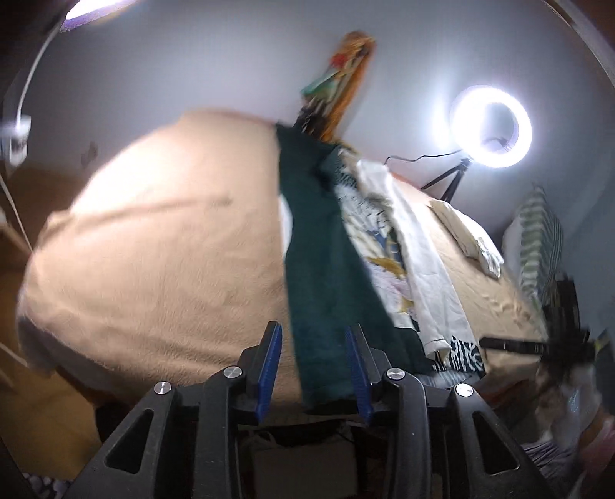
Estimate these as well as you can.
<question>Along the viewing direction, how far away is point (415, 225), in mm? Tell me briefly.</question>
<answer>The camera sees point (415, 225) at a depth of 412 millimetres.</answer>
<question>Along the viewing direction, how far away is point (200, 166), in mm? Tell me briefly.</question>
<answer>The camera sees point (200, 166) at a depth of 270 millimetres.</answer>
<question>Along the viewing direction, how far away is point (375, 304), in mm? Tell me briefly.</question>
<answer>The camera sees point (375, 304) at a depth of 226 millimetres.</answer>
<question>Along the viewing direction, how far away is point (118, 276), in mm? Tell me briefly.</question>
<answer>The camera sees point (118, 276) at a depth of 137 millimetres.</answer>
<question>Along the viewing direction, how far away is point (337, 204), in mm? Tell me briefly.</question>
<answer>The camera sees point (337, 204) at a depth of 328 millimetres.</answer>
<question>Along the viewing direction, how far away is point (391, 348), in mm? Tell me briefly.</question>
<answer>The camera sees point (391, 348) at a depth of 195 millimetres.</answer>
